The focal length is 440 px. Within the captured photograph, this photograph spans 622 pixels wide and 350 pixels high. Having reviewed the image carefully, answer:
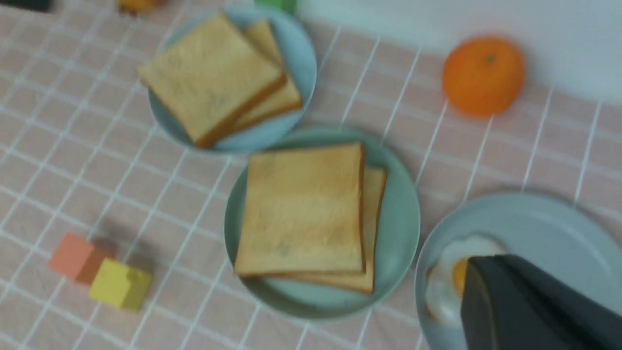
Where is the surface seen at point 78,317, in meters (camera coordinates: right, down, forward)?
(-0.234, 0.130, 0.428)

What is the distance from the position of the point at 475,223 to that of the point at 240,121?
0.256 metres

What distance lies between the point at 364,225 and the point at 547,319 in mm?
329

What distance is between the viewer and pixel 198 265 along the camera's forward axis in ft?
1.430

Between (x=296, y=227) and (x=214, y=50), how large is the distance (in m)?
0.226

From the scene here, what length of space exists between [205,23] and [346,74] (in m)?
0.169

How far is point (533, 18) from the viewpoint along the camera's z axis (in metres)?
0.403

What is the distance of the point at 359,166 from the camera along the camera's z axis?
39.8 centimetres

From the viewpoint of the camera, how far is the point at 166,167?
481mm

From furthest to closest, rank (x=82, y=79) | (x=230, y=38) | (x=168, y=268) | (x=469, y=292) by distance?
(x=82, y=79) > (x=230, y=38) > (x=168, y=268) > (x=469, y=292)

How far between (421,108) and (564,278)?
0.214 metres

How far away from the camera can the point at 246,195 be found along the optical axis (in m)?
0.419

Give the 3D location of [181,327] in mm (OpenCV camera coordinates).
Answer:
(-130, 135, 414)

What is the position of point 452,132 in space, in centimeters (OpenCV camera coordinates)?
(13.7, -5.2, 46.1)

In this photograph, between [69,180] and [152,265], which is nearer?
[152,265]

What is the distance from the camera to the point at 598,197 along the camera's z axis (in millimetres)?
420

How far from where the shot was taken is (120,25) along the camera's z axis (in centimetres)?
56.5

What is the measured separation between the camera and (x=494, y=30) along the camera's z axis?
0.435 metres

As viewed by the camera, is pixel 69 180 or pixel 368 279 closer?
pixel 368 279

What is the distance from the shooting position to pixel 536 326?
0.262 ft

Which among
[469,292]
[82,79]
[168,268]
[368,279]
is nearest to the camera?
[469,292]

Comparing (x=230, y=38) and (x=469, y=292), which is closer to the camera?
(x=469, y=292)

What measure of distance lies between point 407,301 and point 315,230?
0.351 ft
